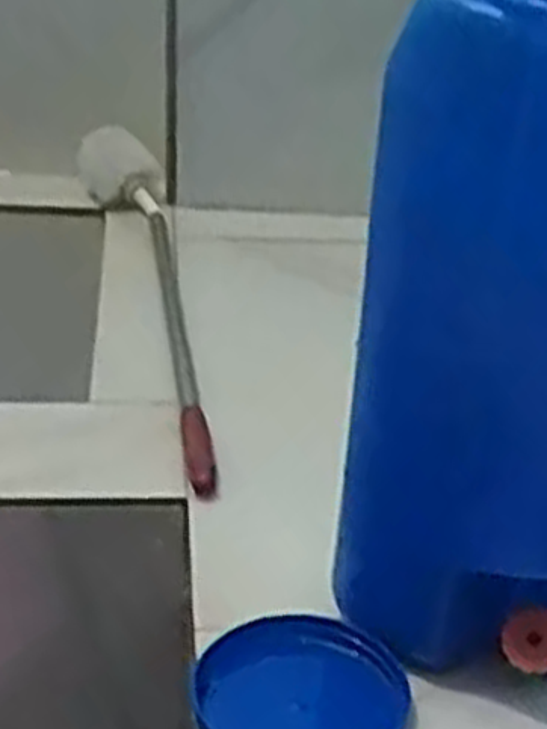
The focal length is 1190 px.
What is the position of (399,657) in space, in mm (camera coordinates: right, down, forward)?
(74, 171, 680)

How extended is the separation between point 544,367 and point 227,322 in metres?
0.535

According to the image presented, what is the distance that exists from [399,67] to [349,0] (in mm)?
736

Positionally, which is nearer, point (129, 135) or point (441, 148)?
point (441, 148)

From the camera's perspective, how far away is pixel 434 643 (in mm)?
675

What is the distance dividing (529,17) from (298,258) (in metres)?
0.673

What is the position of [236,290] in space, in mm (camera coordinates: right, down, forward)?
(-34, -69, 1140)

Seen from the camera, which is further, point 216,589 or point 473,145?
point 216,589

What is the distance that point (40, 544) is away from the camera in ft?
2.785

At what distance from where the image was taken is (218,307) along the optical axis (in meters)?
1.128

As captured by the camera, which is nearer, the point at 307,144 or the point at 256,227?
the point at 256,227

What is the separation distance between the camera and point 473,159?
1.801 feet

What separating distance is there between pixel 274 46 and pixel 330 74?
0.264ft

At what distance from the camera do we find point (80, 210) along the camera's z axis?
128.0 centimetres

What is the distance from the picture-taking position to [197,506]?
2.760ft

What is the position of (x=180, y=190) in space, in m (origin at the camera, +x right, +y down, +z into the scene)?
(-0.096, -0.179, 1.270)

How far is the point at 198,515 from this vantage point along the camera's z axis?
83.5 cm

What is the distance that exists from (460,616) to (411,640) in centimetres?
3.4

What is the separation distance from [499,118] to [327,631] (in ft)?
1.062

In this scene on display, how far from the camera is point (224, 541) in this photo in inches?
32.54

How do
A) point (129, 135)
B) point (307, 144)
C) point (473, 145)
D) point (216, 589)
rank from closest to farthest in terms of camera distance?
point (473, 145) < point (216, 589) < point (129, 135) < point (307, 144)

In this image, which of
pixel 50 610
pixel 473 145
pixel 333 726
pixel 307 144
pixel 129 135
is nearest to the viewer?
pixel 473 145

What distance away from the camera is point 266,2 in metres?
1.212
